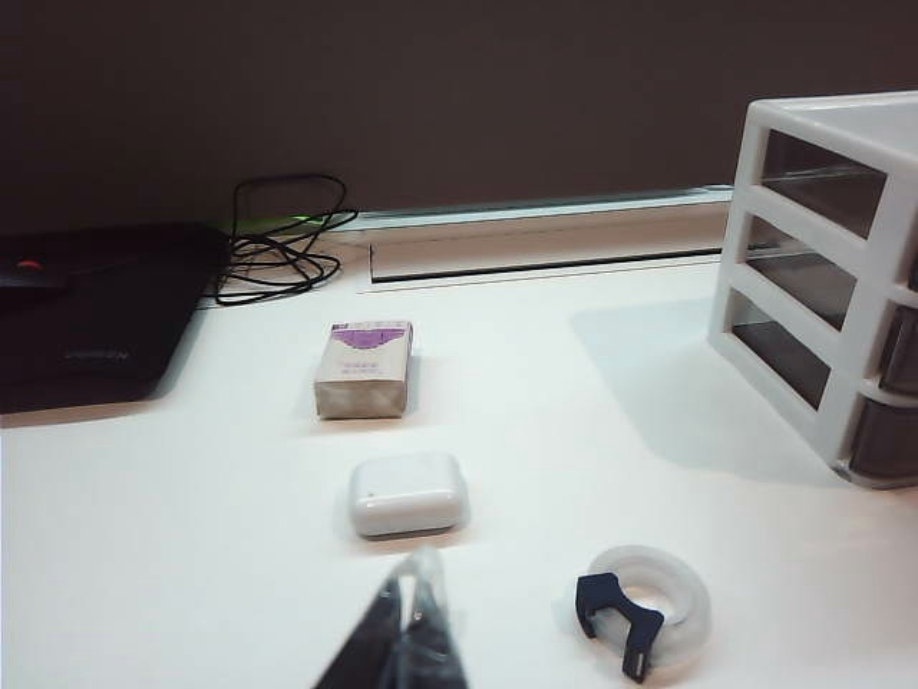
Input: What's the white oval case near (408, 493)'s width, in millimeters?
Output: 39 millimeters
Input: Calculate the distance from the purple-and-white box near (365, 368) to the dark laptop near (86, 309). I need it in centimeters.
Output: 23.4 centimeters
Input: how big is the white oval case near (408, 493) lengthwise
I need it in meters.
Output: 0.055 meters
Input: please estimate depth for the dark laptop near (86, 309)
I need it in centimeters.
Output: 47.2 centimeters
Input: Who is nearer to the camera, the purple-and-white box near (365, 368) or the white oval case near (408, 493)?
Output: the white oval case
